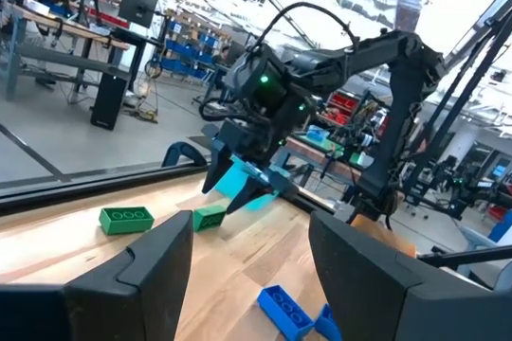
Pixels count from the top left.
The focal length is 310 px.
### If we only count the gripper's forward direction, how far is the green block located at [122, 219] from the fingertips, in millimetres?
Something like 260 mm.

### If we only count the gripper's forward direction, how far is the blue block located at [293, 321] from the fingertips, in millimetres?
Something like 171 mm.

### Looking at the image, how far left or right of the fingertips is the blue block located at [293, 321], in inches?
Close to 2.4 in to the right.

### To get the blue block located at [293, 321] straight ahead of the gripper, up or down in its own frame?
To aim directly at the blue block located at [293, 321], the end effector must shift, in its own frame, down.

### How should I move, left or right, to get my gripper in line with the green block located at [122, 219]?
Left, that's it.

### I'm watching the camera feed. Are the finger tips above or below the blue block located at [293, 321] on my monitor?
The finger tips appear above the blue block located at [293, 321] in the picture.

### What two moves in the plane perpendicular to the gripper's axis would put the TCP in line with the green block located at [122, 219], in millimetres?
The gripper should go 150 mm to the left and 138 mm down.

